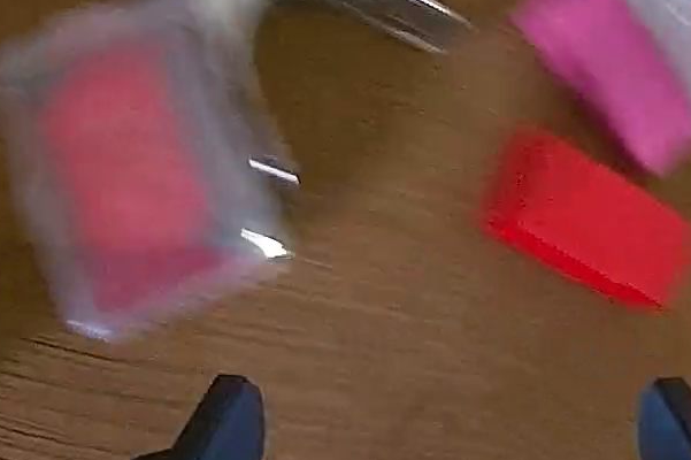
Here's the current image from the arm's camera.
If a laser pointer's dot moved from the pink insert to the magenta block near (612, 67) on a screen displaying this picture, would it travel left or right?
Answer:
Right.
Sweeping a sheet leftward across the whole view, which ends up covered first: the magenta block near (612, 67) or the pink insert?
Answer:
The magenta block.
